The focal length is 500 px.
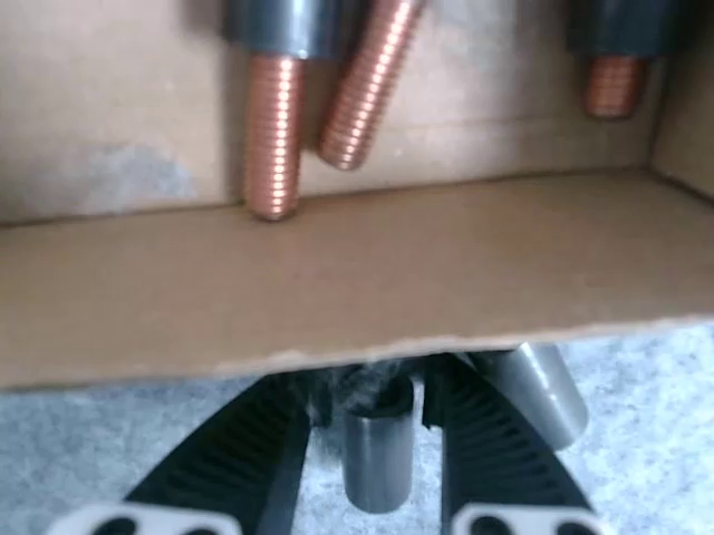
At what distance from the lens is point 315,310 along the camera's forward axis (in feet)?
0.222

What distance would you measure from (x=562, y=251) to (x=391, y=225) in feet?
0.093

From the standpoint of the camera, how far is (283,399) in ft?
0.348

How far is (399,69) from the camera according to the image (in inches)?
3.25

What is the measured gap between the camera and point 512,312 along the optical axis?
2.48 inches

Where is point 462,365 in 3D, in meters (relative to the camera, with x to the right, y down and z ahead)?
(0.021, 0.022, 0.116)

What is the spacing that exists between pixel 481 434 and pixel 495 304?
4.1cm

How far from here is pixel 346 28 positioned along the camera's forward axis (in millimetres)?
83

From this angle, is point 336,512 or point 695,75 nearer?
point 695,75

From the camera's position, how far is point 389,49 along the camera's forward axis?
0.259ft

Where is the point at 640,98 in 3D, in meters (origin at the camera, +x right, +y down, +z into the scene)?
(0.044, -0.028, 0.082)

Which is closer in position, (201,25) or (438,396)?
(201,25)

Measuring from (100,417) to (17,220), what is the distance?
52 millimetres

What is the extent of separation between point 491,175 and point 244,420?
0.067 m

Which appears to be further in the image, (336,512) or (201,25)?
(336,512)

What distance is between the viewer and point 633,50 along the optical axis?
73 millimetres

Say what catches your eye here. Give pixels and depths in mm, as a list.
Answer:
- dark grey cylindrical sleeve [378, 457]: 113 mm
- light grey metal sleeve [547, 390]: 112 mm

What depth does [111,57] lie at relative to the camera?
8.3cm
